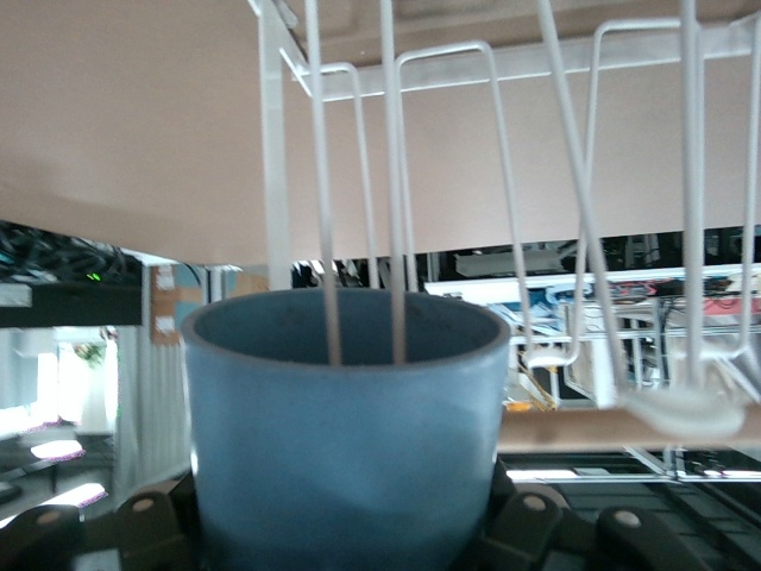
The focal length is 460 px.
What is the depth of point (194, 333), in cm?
9.8
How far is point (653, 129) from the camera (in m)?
0.338
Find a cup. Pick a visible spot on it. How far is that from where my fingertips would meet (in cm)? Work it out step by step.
Where the fingertips would meet: at (355, 464), depth ≈ 16.4 cm
Cup: at (352, 466), depth ≈ 8.4 cm
Forward = object depth − fingertip depth = 8.4 − 16.4 = -8.0 cm
Right of the fingertips ≈ 0.5 cm
Down from the fingertips ≈ -3.0 cm
Total distance = √(forward² + right² + down²) = √((-8.0)² + 0.5² + (-3.0)²) = 8.6 cm
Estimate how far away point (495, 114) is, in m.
0.301
